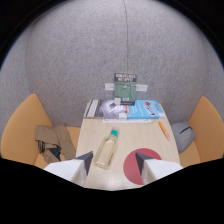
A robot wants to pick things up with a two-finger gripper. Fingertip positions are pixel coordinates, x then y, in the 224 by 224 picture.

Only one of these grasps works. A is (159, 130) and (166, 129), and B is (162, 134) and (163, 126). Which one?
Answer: A

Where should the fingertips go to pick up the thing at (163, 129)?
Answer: [[159, 133], [167, 129]]

